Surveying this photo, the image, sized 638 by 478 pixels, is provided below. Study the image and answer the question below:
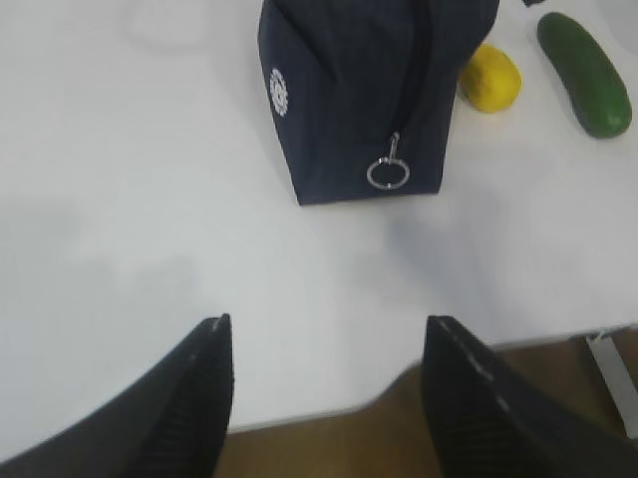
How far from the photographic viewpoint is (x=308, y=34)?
0.29 meters

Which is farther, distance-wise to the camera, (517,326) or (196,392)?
(517,326)

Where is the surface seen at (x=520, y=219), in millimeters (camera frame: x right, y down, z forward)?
(156, -2, 381)

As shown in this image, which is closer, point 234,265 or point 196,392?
point 196,392

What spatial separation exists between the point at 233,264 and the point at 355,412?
0.414 feet

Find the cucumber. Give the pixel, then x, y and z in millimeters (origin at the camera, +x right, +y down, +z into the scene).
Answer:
[584,73], at (235, -133, 439)

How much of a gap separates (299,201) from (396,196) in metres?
0.08

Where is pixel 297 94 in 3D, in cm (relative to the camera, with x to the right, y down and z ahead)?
(-1.4, -8.4, 32.2)

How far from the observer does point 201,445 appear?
107 mm

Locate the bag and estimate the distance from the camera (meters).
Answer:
(365, 90), 0.281 meters

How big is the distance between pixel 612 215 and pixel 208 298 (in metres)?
0.32

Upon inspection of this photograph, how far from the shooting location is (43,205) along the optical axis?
0.36m

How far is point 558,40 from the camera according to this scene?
46.8cm

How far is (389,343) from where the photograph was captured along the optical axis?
0.32 m

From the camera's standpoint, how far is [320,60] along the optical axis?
0.29 m

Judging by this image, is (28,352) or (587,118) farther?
(587,118)

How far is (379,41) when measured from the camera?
0.861 feet

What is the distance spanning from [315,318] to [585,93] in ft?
1.03

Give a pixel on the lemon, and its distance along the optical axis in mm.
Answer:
[491,79], 416 mm

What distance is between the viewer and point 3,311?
31.2 centimetres
